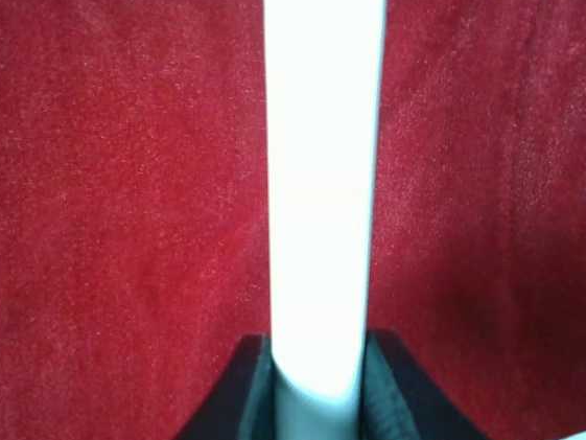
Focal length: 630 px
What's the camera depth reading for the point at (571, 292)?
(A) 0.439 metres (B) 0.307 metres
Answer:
B
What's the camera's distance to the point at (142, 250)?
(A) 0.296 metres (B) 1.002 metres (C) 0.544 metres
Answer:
A
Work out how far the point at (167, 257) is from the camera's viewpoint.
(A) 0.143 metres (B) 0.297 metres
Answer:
B
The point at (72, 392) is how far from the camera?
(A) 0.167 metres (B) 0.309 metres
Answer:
B
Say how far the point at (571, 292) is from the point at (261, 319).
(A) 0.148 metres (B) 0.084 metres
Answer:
A
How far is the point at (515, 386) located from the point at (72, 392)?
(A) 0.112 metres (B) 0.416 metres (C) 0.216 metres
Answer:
C
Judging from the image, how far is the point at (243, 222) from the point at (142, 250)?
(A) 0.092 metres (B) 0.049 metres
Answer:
B
